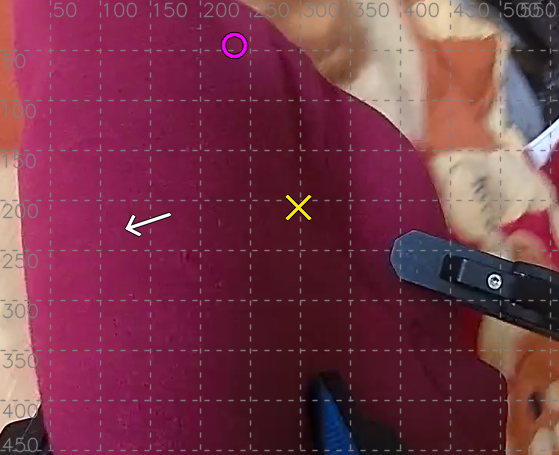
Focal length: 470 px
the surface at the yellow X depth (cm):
14
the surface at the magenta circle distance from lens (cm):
15
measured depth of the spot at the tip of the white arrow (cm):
10
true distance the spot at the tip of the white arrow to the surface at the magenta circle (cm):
8
